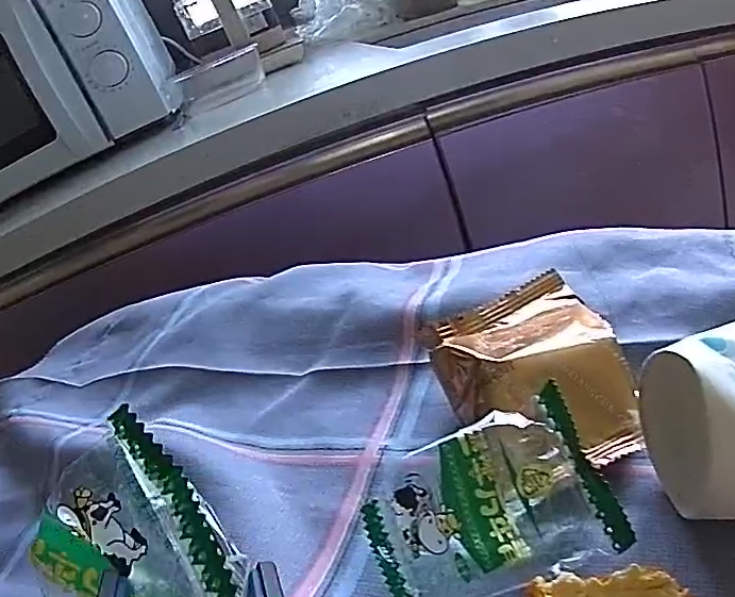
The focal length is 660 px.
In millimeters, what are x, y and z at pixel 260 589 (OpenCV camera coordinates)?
(-17, 49, 102)

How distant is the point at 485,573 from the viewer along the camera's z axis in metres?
0.185

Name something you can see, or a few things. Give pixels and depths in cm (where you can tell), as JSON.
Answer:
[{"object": "brown wrapper", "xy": [530, 362], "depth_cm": 24.5}, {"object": "clear green-edged wrapper", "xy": [136, 556]}]

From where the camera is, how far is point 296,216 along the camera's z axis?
0.642 metres

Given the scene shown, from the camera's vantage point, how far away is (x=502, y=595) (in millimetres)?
186

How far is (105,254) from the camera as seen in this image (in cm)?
62.1

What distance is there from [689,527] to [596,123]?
21.68 inches

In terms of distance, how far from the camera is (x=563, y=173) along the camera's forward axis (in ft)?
2.192

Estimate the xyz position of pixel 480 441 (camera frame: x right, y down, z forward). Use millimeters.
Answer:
(38, 44, 209)

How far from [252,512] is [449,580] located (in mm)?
87

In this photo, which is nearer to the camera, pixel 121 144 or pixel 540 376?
pixel 540 376

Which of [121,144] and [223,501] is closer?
[223,501]

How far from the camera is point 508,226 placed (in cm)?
68.1

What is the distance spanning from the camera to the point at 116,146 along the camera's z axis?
2.686 ft

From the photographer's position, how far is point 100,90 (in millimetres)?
750

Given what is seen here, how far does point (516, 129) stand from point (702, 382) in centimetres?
51.4

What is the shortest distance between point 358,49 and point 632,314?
693 millimetres

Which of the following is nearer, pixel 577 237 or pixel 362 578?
pixel 362 578
